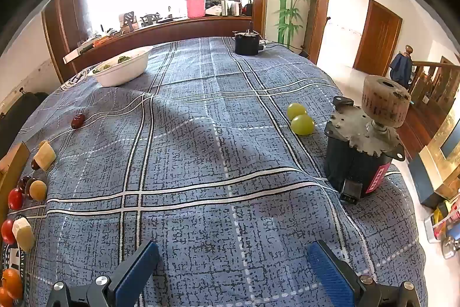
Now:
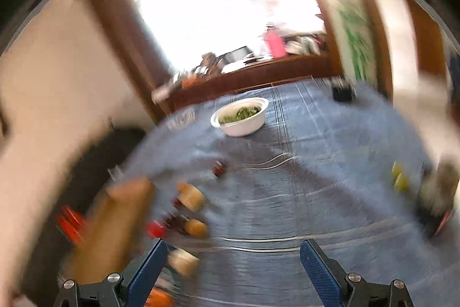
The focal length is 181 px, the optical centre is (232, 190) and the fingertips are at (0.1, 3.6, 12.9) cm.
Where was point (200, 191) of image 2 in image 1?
[53, 147]
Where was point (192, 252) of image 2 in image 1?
[33, 219]
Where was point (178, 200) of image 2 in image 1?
[34, 160]
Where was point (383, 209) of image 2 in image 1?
[262, 154]
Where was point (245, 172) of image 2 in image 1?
[100, 121]
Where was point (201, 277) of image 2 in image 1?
[36, 251]
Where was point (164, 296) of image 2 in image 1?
[15, 276]
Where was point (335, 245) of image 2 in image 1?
[171, 208]
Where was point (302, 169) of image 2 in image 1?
[155, 108]
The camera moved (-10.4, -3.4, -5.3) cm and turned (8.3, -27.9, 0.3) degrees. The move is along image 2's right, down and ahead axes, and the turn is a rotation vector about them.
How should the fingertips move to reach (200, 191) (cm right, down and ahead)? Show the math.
Match in image 1: (53, 147)
Lens distortion: too large to triangulate
Estimated depth ≈ 35.2 cm
Right of the camera = (x − centre x) × depth / focal length = (200 − 232) × 35.2 / 181 = -6.2 cm
Down from the camera = (y − centre y) × depth / focal length = (191 − 190) × 35.2 / 181 = 0.2 cm
From the fingertips = (right, down, depth) − fingertips = (-6.2, 0.2, 35.2) − (0.1, 3.6, 12.9) = (-6.3, -3.4, 22.3) cm
Between the fingers? no
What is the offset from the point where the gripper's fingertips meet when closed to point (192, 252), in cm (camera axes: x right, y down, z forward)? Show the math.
Match in image 1: (33, 219)
Lens distortion: too large to triangulate
Estimated depth ≈ 26.3 cm
Right of the camera ≈ -6.2 cm
Down from the camera ≈ 9.6 cm
From the fingertips = (right, down, depth) − fingertips = (-6.2, 9.6, 26.3) − (0.1, 3.6, 12.9) = (-6.3, 6.0, 13.4) cm
Between the fingers? no
